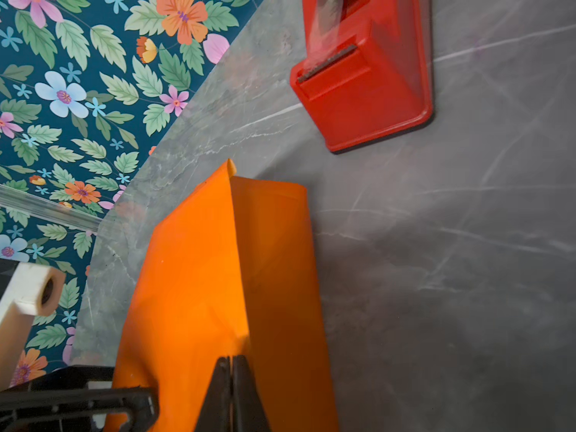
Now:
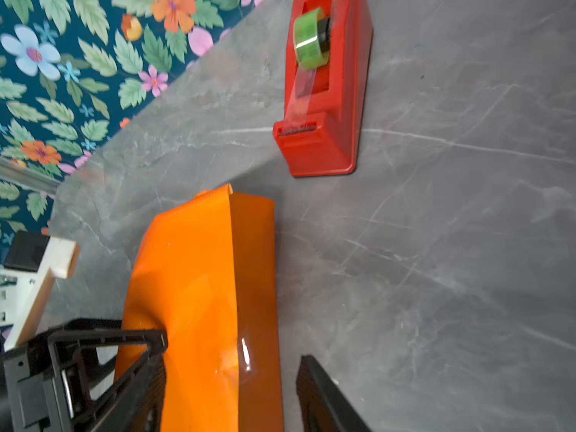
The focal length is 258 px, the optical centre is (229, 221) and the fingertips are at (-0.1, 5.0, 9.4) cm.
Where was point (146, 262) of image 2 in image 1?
[143, 288]
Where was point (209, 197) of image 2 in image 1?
[207, 185]
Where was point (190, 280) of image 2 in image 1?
[188, 307]
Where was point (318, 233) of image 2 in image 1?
[383, 225]
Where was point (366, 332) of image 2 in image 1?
[513, 402]
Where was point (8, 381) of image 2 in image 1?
out of view
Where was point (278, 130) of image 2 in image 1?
[296, 75]
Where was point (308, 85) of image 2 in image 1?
[336, 14]
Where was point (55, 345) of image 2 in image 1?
out of view
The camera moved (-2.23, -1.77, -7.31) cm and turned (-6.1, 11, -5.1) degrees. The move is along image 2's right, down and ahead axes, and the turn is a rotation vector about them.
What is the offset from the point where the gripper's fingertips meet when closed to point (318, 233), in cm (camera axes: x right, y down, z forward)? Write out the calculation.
In image 1: (383, 225)
Lens distortion: small
With the camera's turn undone = (383, 225) rotated by (6.1, -11, 5.1) degrees = (323, 209)
Parallax in y = 209 - 233 = -24 px
Pixels from centre = 209 - 221 = -12 px
Depth = (focal length * move down - pixels from centre * move ahead) / parallax = (258 * (-1.77) - (-12) * (-7.31)) / (-24) = (-456.66 - 87.72) / (-24) = -544.38 / (-24) = 22.7 cm
Right of the camera ~ 7.8 cm
Down from the camera ~ 0.9 cm
From the fingertips = (right, down, depth) - fingertips = (7.8, 0.9, 22.7) - (-0.1, 5.0, 9.4) = (7.9, -4.1, 13.3) cm
Between the fingers? no
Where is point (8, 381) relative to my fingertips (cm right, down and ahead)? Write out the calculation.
In image 1: out of view, so can't triangulate
Depth ~ 16.4 cm
Right of the camera ~ -14.2 cm
Down from the camera ~ 9.6 cm
From the fingertips = (right, down, depth) - fingertips = (-14.2, 9.6, 16.4) - (-0.1, 5.0, 9.4) = (-14.1, 4.6, 7.0) cm
Between the fingers? no
